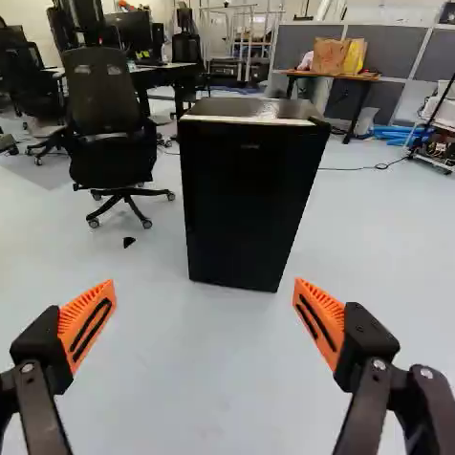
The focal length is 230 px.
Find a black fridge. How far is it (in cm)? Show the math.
Position in the image: (249, 202)
Endpoints: (182, 186), (306, 198)
Span in pixels = √((306 - 182)² + (198 - 186)²) = 125 px
True span ≈ 44.7 cm
Distance from the camera = focal length · true span / span in pixels = 230 · 44.7 / 125 = 82.2 cm
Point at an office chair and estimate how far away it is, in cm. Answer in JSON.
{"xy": [108, 135], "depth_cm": 145.5}
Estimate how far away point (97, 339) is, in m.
0.980
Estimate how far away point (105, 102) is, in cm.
124.1
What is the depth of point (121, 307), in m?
1.099
